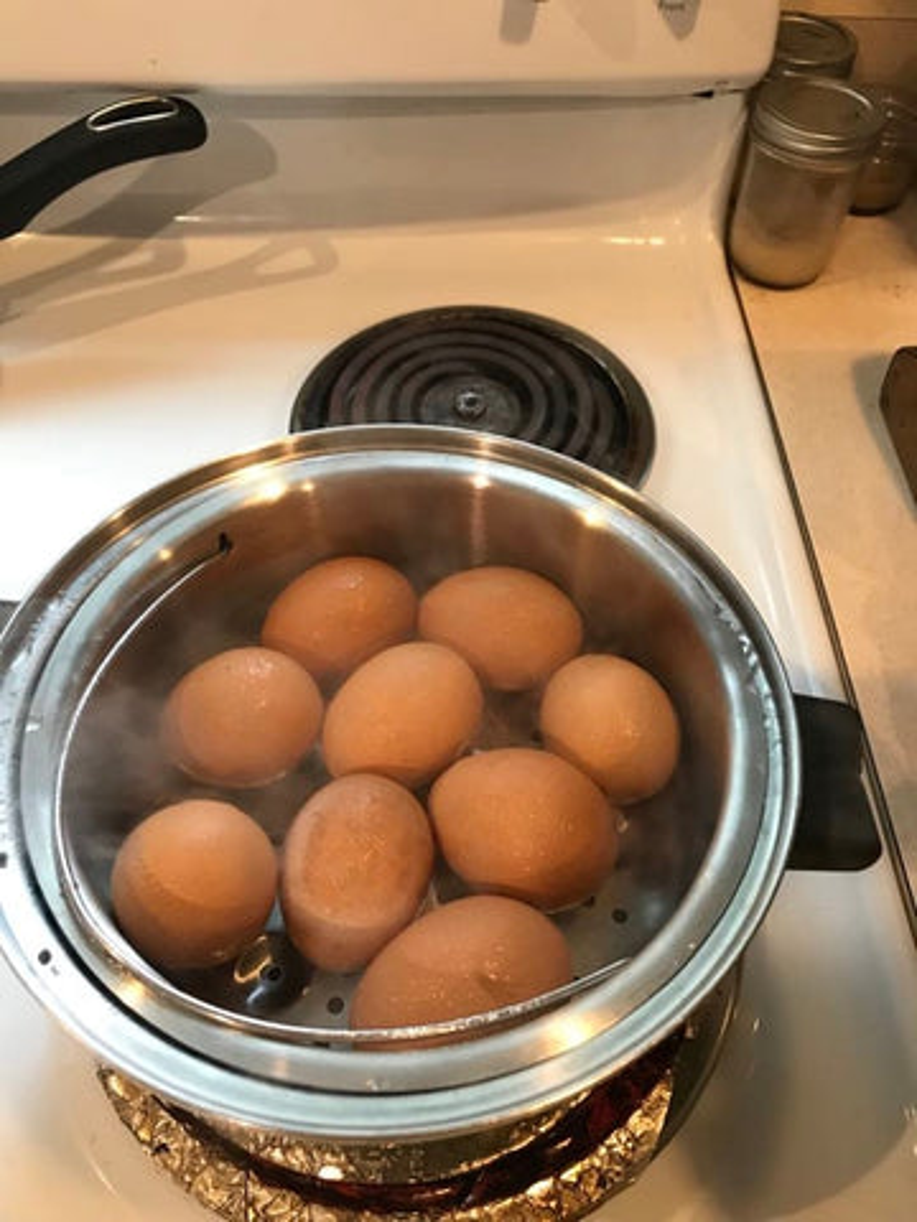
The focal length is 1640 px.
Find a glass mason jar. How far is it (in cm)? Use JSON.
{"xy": [798, 176], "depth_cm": 93.2}
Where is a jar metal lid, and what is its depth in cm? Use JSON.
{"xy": [816, 118], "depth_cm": 92.9}
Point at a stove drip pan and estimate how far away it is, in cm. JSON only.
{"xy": [487, 385], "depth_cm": 88.9}
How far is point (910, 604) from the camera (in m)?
0.839
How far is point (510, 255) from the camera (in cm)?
97.2
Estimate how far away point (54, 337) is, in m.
0.916
